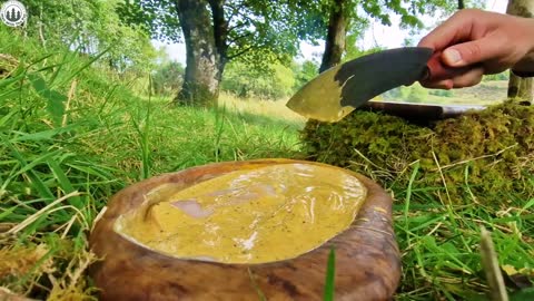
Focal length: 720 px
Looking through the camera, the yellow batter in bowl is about 23.7 in away.
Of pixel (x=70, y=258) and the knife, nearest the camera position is pixel (x=70, y=258).
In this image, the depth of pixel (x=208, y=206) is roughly 24.0 in.
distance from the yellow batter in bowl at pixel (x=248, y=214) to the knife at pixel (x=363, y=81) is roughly 9.6 in
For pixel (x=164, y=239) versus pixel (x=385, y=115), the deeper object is pixel (x=385, y=115).
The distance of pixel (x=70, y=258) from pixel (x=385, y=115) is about 17.9 in.
